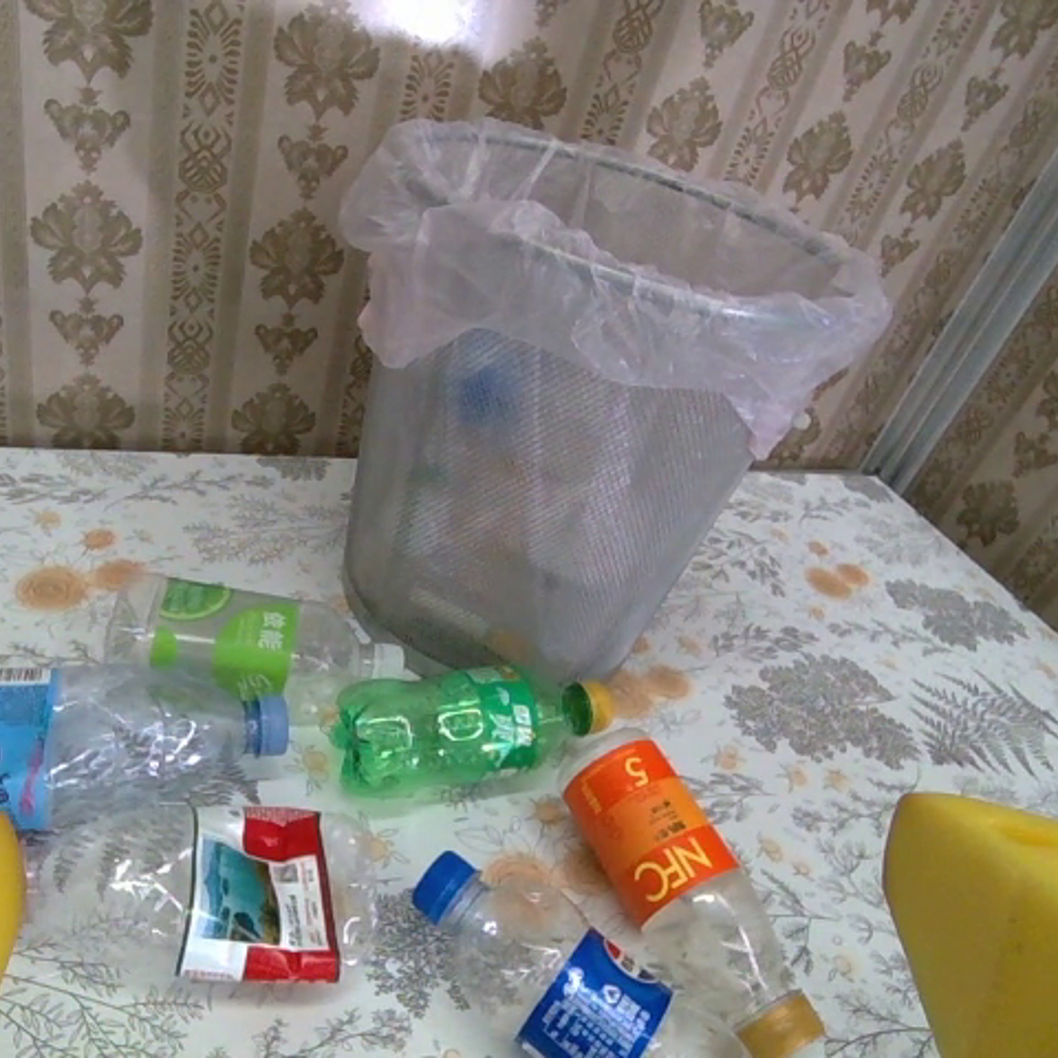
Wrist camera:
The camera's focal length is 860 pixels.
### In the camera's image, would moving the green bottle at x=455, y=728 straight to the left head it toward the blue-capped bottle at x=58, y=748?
yes

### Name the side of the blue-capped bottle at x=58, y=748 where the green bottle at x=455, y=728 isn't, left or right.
left

